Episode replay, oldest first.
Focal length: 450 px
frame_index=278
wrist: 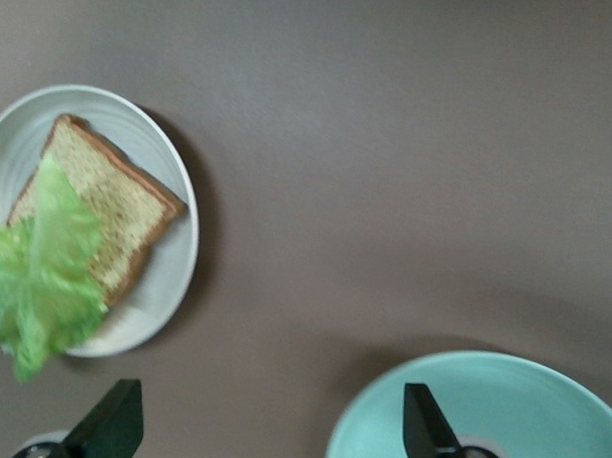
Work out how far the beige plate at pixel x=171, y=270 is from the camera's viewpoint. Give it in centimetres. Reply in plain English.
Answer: Approximately 33 cm.
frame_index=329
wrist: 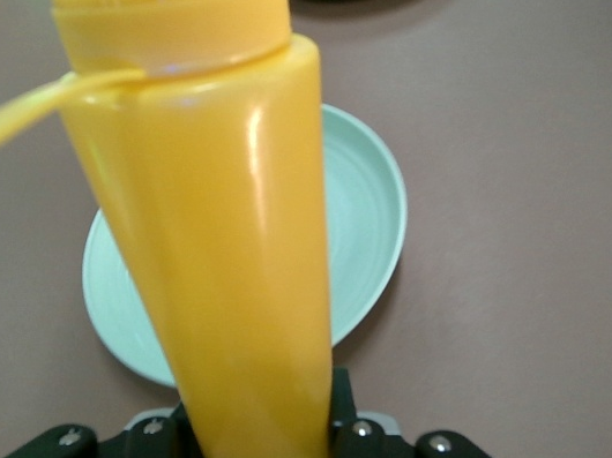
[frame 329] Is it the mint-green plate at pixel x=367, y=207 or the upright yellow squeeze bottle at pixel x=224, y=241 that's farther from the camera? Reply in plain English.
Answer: I think the mint-green plate.
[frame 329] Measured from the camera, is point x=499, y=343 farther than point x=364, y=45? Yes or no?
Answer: No
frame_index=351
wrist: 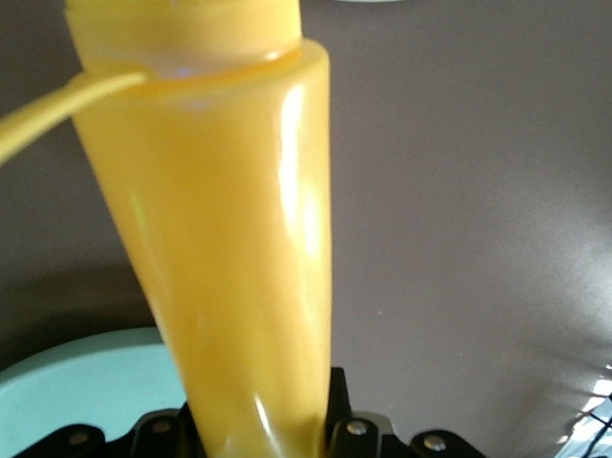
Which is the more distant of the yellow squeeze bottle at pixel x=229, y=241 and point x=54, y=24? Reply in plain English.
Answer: Point x=54, y=24 is further away.
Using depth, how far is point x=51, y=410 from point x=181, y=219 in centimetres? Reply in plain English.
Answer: It's about 21 cm.
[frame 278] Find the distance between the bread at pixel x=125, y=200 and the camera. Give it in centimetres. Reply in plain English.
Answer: About 32 cm.
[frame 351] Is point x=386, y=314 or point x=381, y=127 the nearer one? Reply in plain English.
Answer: It's point x=381, y=127.
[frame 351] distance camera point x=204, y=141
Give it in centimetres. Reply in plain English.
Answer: 6 cm from the camera.
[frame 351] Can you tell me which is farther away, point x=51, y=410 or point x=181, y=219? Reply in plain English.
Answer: Point x=51, y=410 is more distant.
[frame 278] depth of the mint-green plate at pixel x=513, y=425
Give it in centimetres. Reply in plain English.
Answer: The mint-green plate at pixel x=513, y=425 sits about 29 cm away.
